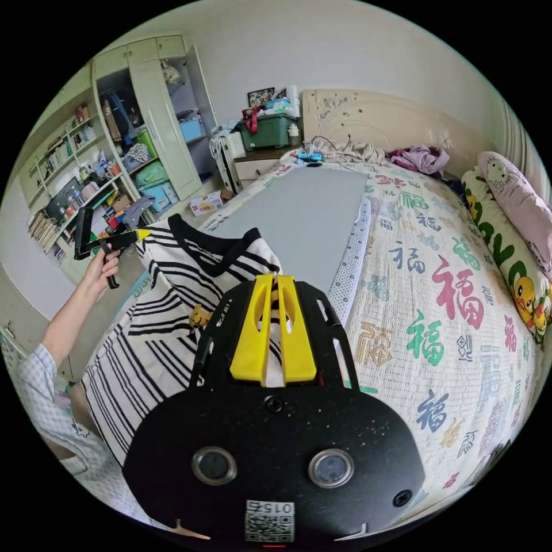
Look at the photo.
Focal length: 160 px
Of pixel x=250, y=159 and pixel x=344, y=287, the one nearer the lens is pixel x=344, y=287.
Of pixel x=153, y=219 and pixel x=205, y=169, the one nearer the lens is pixel x=153, y=219.
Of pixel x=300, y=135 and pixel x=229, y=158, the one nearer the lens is pixel x=300, y=135.
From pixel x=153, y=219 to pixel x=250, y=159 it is 1.72 meters.
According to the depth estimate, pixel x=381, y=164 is 1.10 meters from the camera.
